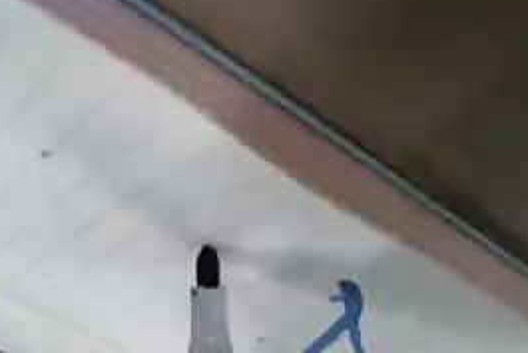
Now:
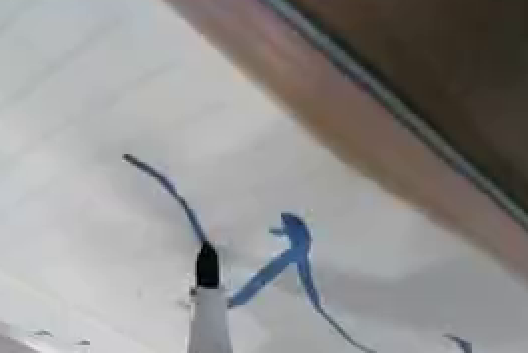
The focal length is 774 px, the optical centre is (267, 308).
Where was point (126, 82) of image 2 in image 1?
[212, 200]
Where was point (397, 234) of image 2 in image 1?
[434, 302]
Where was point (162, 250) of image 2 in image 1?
[233, 318]
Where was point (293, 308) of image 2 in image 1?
out of view
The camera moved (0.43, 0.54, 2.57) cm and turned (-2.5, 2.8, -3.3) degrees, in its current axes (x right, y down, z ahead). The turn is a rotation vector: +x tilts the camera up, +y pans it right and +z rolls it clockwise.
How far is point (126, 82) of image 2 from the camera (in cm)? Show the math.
Same point in image 1: (212, 200)
Lens distortion: small
With the camera's turn undone = (212, 200) rotated by (2.5, -2.8, 3.3) degrees = (181, 161)
Disparity in y = 161 - 82 = 79 px
Pixels from centre = 161 - 308 = -147 px
Depth = (focal length * move down - pixels from centre * move ahead) / disparity = (774 * 0.54 - (-147) * 2.57) / 79 = (417.96 - (-377.79)) / 79 = 795.75 / 79 = 10.1 cm
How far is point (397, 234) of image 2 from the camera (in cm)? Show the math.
Same point in image 1: (434, 302)
Lens distortion: small
With the camera's turn undone = (434, 302) rotated by (2.5, -2.8, 3.3) degrees = (396, 277)
Disparity in y = 277 - 234 = 43 px
Pixels from centre = 277 - 308 = -31 px
Depth = (focal length * move down - pixels from centre * move ahead) / disparity = (774 * 0.54 - (-31) * 2.57) / 43 = (417.96 - (-79.67)) / 43 = 497.63 / 43 = 11.6 cm
